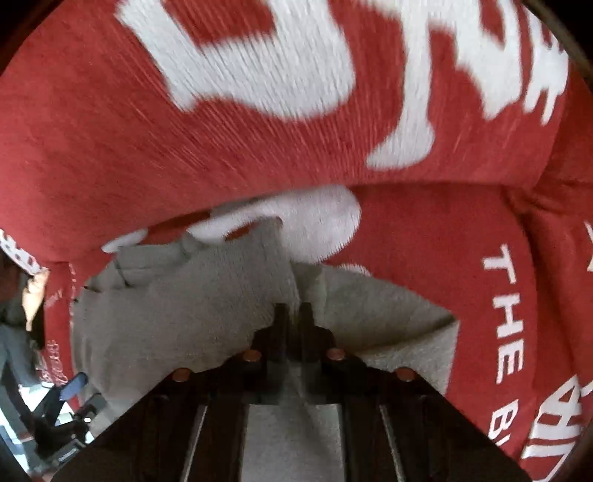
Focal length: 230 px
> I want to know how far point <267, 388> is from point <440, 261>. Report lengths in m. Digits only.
0.139
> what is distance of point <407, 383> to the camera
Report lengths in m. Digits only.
0.063
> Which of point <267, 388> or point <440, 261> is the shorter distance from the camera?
point <267, 388>
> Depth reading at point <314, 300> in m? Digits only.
0.126
